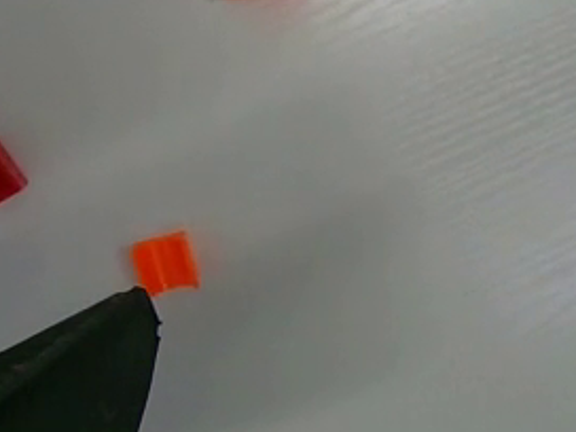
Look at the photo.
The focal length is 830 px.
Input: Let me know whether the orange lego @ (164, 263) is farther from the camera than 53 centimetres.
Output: No
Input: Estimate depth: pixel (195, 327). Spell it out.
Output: Twenty-six centimetres
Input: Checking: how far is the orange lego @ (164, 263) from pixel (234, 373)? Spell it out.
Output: Four centimetres
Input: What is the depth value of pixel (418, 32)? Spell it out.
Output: Twenty-four centimetres
